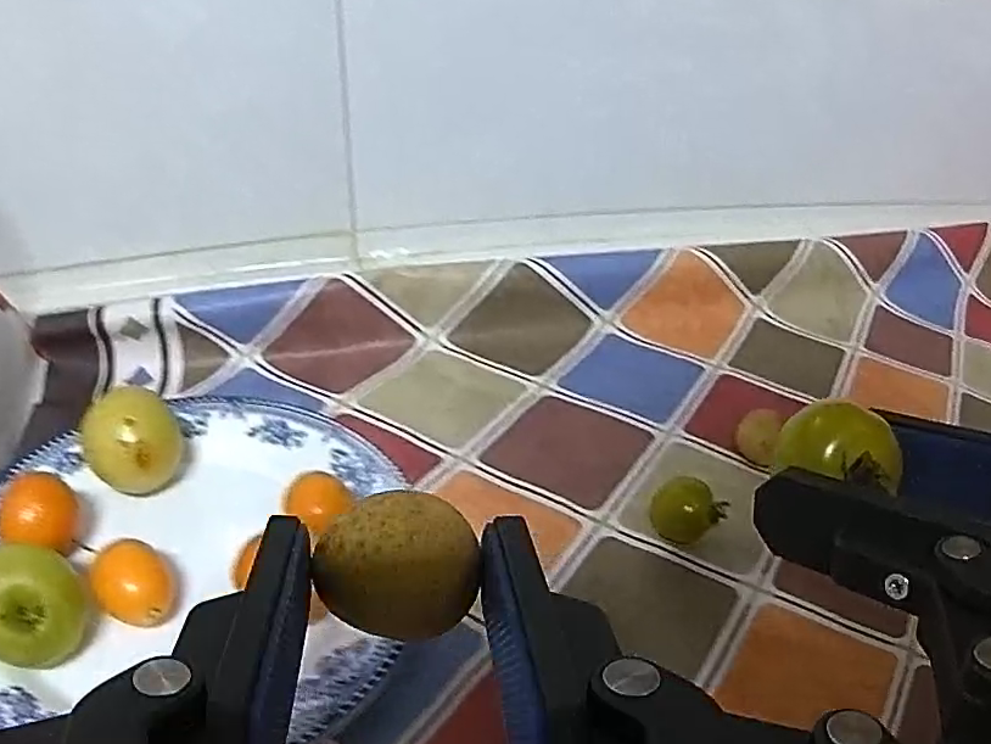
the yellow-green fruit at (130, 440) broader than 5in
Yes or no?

no

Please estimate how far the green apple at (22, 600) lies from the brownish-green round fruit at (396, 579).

7.6in

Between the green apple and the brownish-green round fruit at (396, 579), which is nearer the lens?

the brownish-green round fruit

